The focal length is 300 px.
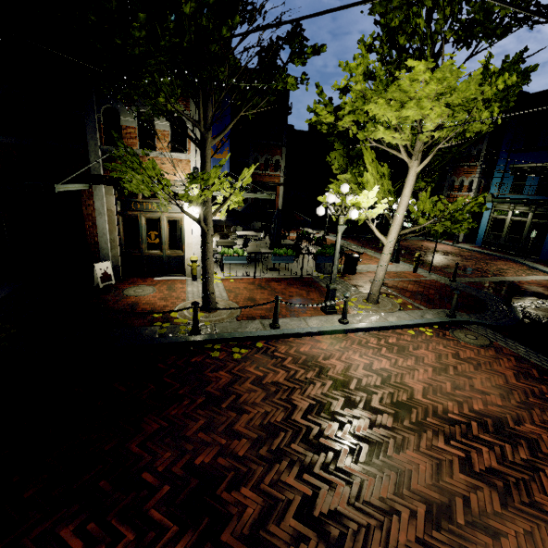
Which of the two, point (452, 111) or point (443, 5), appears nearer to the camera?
point (443, 5)

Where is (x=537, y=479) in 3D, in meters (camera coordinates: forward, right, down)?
(4.02, 3.66, 2.87)

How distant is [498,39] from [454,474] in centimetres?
767

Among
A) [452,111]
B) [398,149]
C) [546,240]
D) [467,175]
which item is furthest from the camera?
[467,175]

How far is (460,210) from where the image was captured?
27.9 ft

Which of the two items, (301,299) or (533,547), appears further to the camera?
(301,299)

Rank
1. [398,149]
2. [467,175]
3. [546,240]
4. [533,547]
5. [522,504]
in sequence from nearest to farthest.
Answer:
[533,547] < [522,504] < [398,149] < [546,240] < [467,175]

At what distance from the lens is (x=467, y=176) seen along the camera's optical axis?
26559mm

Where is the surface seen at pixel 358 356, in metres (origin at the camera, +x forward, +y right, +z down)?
(6.84, 1.97, 1.94)

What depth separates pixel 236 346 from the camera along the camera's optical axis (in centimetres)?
693

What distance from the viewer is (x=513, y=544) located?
3214mm

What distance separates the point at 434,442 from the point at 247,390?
317 centimetres

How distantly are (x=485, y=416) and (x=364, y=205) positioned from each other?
5.21m

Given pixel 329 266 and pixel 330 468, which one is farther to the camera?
pixel 329 266

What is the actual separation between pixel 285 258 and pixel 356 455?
816 centimetres

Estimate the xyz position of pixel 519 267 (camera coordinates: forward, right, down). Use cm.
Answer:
(1823, 1516, -39)

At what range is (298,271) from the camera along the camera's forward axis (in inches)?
518

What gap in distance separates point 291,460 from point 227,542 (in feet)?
4.17

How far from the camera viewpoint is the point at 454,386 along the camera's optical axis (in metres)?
5.98

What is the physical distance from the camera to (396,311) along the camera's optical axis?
9349mm

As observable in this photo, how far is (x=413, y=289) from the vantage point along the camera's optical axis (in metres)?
11.8

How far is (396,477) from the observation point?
393 centimetres

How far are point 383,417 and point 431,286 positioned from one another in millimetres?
8967
